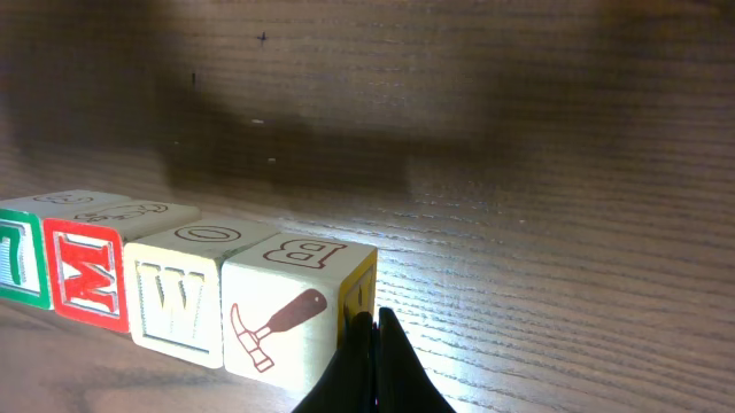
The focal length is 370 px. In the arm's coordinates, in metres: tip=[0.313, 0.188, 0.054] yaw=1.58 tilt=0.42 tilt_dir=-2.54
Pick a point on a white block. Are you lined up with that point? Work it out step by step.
White block: pixel (175, 258)
Where the gripper would land: (401, 275)
Error right in the picture ≈ -0.046 m
Error up in the picture ≈ 0.021 m
Picture right, in the arm's axes = (cos(yaw), sin(yaw)) = (cos(1.58), sin(1.58)) = (-0.009, 1.000)
Picture up, in the arm's axes = (-sin(yaw), cos(yaw)) = (-1.000, -0.009)
Move = error right · picture right + error up · picture up = -0.046 · (-0.009, 1.000) + 0.021 · (-1.000, -0.009) = (-0.021, -0.046) m
Target = tip + move = (0.313, 0.188) + (-0.021, -0.046) = (0.292, 0.142) m
Length of the move = √((-0.021)² + (-0.046)²) = 0.051 m
Lined up (within 0.02 m)? 0.051 ≥ 0.02, so no
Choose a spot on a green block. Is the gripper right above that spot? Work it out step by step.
Green block: pixel (24, 274)
Where the gripper would land: (401, 275)
Error right in the picture ≈ -0.110 m
Error up in the picture ≈ 0.010 m
Picture right, in the arm's axes = (cos(yaw), sin(yaw)) = (cos(1.58), sin(1.58)) = (-0.009, 1.000)
Picture up, in the arm's axes = (-sin(yaw), cos(yaw)) = (-1.000, -0.009)
Move = error right · picture right + error up · picture up = -0.110 · (-0.009, 1.000) + 0.010 · (-1.000, -0.009) = (-0.009, -0.110) m
Target = tip + move = (0.313, 0.188) + (-0.009, -0.110) = (0.304, 0.078) m
Length of the move = √((-0.009)² + (-0.110)²) = 0.110 m
Lined up (within 0.02 m)? 0.110 ≥ 0.02, so no
